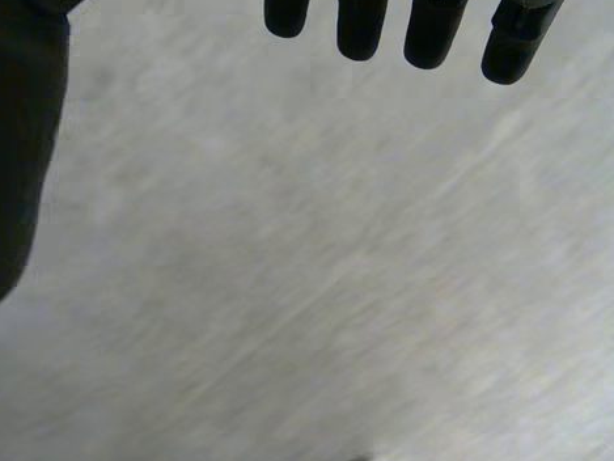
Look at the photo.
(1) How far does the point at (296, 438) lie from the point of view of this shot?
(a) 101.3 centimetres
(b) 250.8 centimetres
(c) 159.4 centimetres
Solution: a
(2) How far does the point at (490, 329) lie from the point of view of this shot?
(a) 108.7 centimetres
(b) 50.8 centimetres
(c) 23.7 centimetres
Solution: a
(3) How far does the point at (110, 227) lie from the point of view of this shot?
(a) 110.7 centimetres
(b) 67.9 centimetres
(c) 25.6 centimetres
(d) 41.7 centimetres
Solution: b
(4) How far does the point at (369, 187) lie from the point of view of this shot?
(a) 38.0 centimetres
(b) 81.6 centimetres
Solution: b
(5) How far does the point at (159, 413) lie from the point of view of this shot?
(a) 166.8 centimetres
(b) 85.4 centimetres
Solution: b
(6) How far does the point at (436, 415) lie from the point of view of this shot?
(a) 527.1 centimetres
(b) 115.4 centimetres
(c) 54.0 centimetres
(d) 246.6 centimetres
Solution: b
